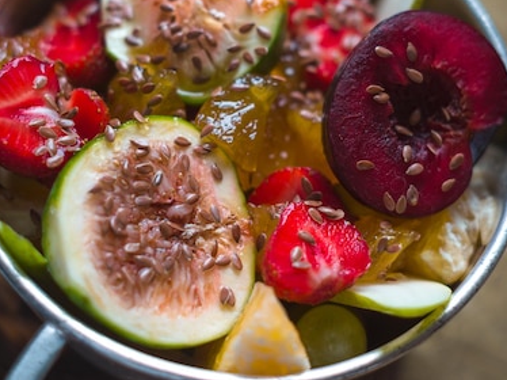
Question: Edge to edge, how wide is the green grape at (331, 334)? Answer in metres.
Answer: Best guess: 0.016 m.

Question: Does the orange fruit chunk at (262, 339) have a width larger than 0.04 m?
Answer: no

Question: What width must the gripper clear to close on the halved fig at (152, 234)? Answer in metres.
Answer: Just about 0.046 m.

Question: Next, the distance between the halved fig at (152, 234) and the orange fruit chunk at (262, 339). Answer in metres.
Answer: That's roughly 0.038 m.

